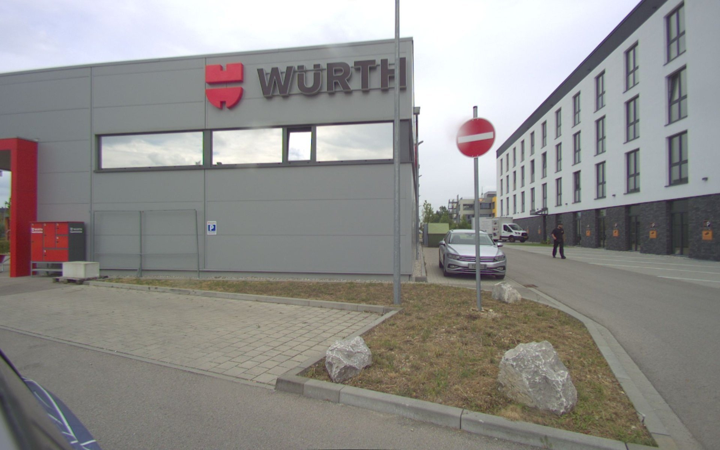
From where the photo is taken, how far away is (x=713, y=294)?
8.07 m

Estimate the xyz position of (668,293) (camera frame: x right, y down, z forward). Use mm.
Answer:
(6983, 1499, 8329)

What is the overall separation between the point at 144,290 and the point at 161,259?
2.86 m

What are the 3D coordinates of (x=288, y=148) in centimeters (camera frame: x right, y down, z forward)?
(-195, -219, 1114)

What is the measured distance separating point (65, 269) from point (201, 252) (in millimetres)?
4487

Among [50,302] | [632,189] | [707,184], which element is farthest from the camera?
[632,189]

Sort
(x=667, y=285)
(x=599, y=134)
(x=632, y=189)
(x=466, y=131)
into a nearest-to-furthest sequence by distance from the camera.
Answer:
(x=466, y=131) → (x=667, y=285) → (x=632, y=189) → (x=599, y=134)

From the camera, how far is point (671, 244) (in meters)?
19.7

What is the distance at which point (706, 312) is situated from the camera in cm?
634

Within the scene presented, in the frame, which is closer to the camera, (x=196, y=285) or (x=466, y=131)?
(x=466, y=131)

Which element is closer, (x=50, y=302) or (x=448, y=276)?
(x=50, y=302)

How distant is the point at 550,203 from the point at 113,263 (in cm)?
3747

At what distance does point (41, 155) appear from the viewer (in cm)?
1238

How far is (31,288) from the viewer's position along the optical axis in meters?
9.82

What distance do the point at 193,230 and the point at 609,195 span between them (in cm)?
2671

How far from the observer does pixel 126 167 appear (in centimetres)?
1185

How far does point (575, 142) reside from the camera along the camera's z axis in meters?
31.9

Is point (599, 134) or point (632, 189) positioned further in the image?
point (599, 134)

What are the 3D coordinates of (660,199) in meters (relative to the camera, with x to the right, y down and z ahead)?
(16.63, -1.26, 20.32)

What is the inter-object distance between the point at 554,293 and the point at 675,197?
1615 cm

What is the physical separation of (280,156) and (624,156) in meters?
23.4

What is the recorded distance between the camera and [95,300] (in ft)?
25.6

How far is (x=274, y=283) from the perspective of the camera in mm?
9610
